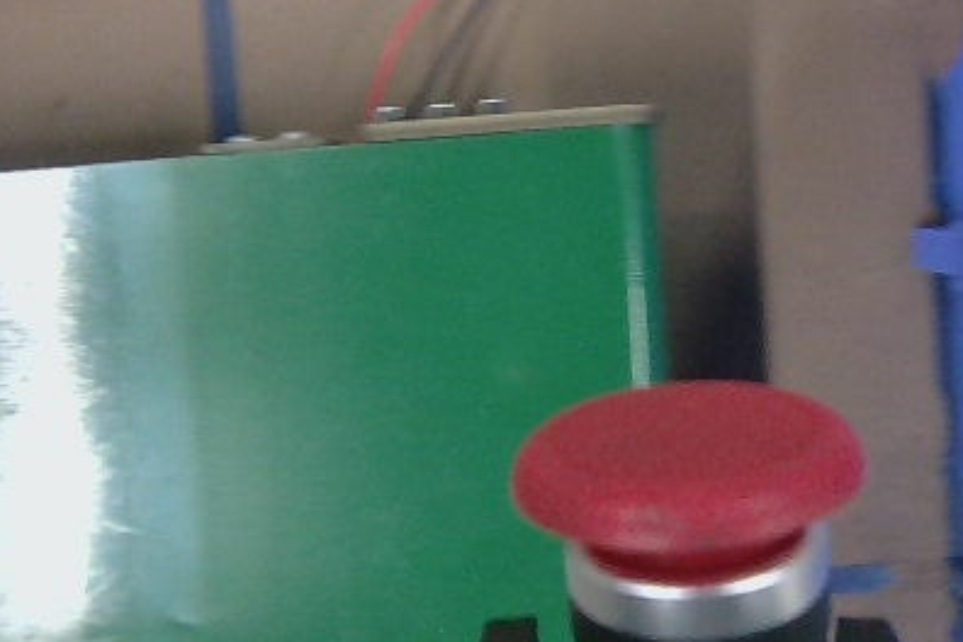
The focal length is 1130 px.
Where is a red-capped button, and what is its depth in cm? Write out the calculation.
Position in the image: (686, 482)
Opposite edges: (514, 481), (859, 481)
Size in pixels = 859 - 514 = 345 px
Real size ≈ 4.0 cm
Distance = focal length × real size / size in pixels = 1130 × 4.0 / 345 = 13.1 cm
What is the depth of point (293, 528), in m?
0.319
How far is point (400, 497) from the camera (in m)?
0.318
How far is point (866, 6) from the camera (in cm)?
37.8
